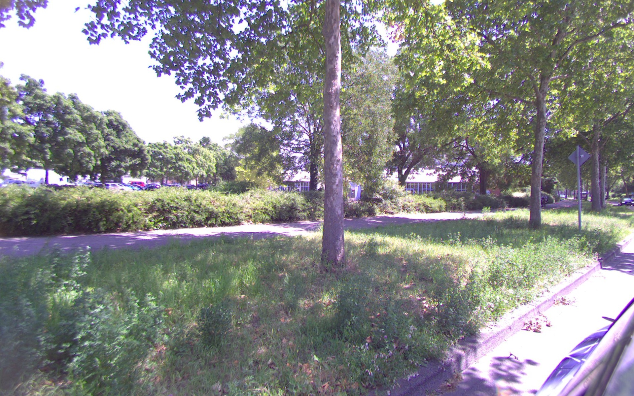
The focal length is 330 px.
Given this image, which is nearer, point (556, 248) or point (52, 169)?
point (556, 248)

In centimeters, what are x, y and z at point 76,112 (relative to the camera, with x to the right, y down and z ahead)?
(-2305, -770, 3195)

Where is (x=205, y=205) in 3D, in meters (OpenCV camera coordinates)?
(-3.89, 0.39, 11.88)

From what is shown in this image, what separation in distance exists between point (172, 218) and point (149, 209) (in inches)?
32.6

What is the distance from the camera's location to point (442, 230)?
11021 millimetres

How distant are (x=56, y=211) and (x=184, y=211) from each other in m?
3.40

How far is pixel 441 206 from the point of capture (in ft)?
74.7

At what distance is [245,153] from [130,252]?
1761 cm

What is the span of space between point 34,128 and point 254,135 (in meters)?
24.1

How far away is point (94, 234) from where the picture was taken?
948cm

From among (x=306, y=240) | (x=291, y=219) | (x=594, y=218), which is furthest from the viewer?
(x=594, y=218)

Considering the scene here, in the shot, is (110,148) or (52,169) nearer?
(52,169)

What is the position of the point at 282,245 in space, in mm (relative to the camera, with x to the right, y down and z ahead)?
(-715, 1187, 7829)

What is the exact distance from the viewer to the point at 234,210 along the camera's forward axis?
12.4m

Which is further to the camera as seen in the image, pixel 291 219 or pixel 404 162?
pixel 404 162

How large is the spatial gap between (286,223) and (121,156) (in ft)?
102

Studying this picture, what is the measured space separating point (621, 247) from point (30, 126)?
39279 mm

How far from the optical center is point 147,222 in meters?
10.5

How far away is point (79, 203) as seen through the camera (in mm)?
9407

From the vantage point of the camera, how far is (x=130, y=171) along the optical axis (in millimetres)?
41120

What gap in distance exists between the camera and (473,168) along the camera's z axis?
37385 mm

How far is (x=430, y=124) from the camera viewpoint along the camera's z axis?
14.6 metres

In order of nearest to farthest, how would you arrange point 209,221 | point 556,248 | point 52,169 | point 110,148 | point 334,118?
point 334,118
point 556,248
point 209,221
point 52,169
point 110,148
